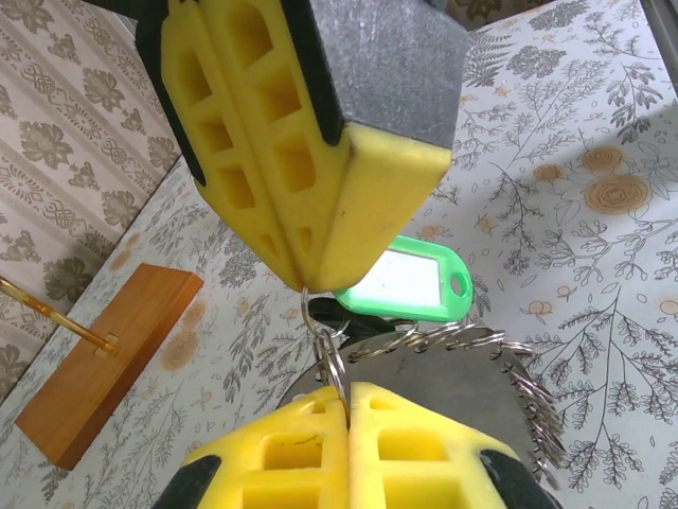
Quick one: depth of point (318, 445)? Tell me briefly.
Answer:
2.8 inches from the camera.
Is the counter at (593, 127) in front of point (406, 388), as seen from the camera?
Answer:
no
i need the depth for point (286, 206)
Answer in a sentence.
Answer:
Its depth is about 3.3 inches.
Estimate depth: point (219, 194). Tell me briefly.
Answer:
Approximately 3.7 inches.
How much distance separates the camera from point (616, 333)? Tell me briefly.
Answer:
Close to 9.3 inches.
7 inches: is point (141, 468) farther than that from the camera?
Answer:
yes
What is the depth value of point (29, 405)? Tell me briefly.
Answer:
Depth: 17.1 inches.
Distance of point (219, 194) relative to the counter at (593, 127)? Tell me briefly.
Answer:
Around 14.1 inches.
